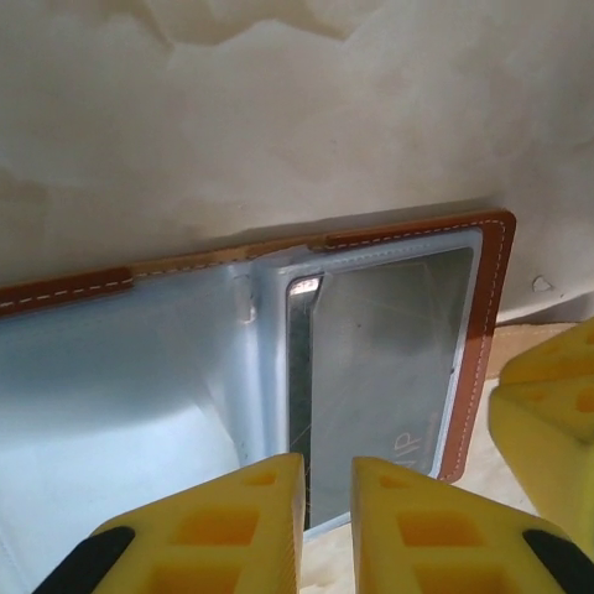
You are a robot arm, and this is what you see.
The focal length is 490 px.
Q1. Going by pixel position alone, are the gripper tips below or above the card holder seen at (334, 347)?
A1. below

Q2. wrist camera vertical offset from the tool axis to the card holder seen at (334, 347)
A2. 1.0 cm up

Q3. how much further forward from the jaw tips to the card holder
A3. 3.2 cm

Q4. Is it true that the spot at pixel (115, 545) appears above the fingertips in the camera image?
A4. no

